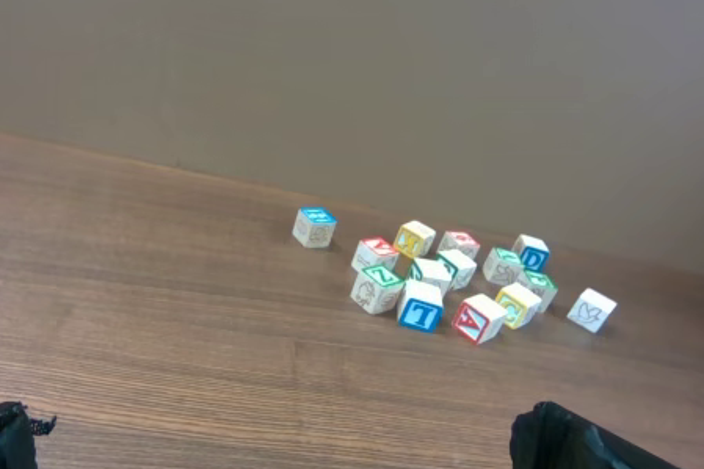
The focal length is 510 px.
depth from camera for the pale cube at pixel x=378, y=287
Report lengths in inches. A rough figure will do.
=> I'd estimate 17 inches.
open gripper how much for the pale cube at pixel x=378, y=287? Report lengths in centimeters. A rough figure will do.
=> Maybe 4 centimeters.
